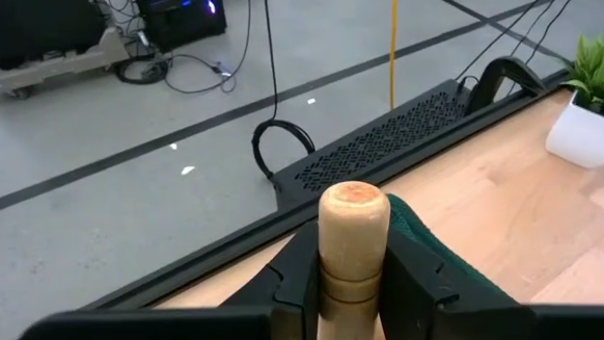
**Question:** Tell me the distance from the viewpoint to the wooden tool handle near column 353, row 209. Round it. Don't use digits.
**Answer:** three inches

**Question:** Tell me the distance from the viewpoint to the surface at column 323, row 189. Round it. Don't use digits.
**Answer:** twenty-seven inches

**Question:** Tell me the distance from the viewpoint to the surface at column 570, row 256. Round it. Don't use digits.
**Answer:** twelve inches

